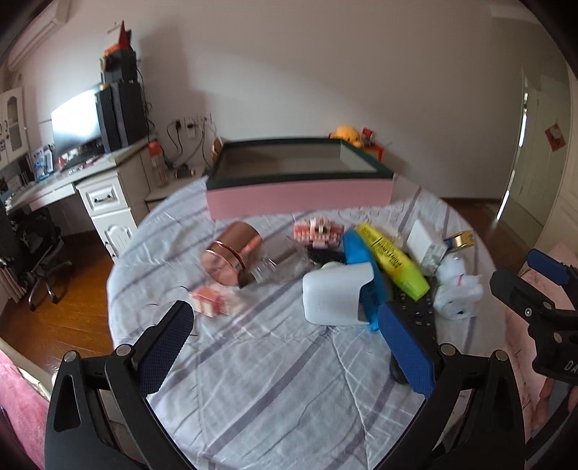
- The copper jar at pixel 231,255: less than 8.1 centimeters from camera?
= no
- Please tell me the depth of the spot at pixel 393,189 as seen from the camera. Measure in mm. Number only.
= 383
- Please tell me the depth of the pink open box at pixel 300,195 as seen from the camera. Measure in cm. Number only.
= 30.5
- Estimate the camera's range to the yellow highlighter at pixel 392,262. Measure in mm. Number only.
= 192
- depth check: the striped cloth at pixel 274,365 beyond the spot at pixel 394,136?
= no
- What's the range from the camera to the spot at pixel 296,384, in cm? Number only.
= 13.3
